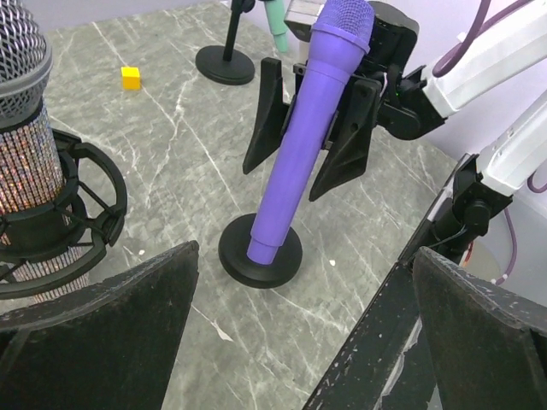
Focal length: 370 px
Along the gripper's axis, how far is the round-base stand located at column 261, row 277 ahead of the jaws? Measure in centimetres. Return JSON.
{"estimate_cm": 13.9}
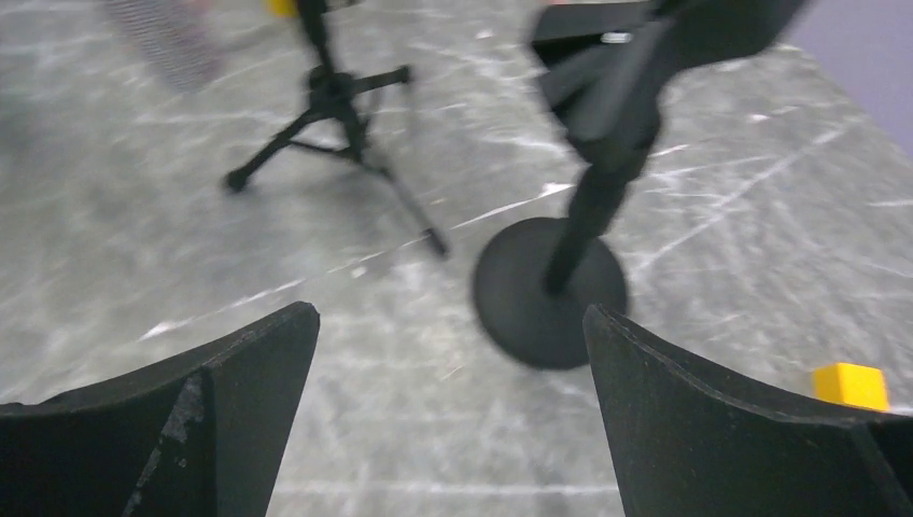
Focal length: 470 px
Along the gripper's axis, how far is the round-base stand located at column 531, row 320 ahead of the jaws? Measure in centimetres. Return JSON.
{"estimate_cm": 8.5}
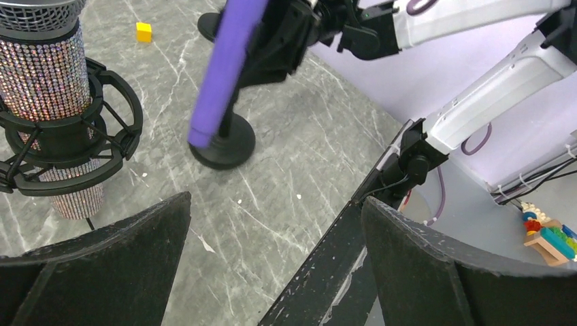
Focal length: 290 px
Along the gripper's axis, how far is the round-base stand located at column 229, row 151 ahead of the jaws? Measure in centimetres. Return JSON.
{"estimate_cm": 23.5}
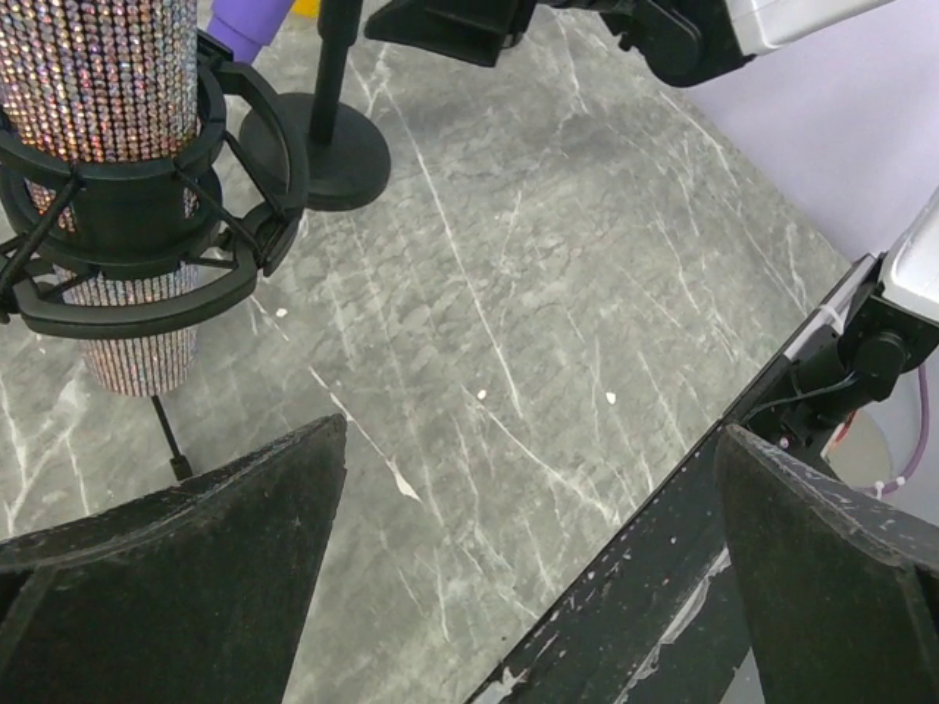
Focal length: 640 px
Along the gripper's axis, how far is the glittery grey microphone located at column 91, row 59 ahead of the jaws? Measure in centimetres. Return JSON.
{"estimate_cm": 4.1}
